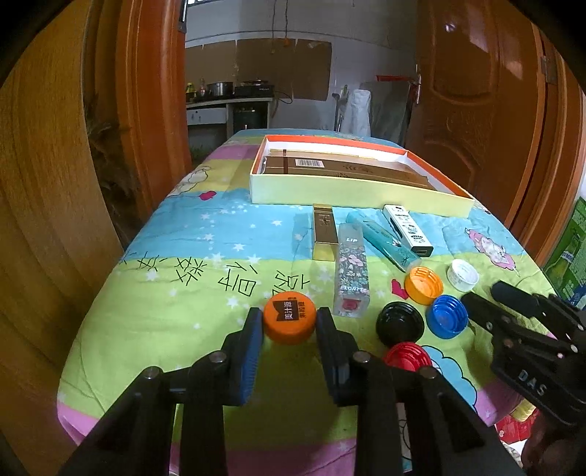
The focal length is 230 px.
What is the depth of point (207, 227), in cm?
19.4
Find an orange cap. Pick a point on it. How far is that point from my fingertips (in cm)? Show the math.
Where the fingertips would meet: pixel (290, 314), depth ≈ 13.1 cm
Orange cap: pixel (289, 313), depth ≈ 11.5 cm
Ahead = object depth - fingertip depth = 11.5 - 13.1 = -1.6 cm
Right of the fingertips ≈ 0.0 cm
Down from the fingertips ≈ -0.5 cm
Total distance = √(ahead² + right² + down²) = √((-1.6)² + 0.0² + (-0.5)²) = 1.7 cm
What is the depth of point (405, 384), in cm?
6.2
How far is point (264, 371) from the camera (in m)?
0.104
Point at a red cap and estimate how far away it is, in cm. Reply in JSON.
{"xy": [407, 356], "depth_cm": 10.1}
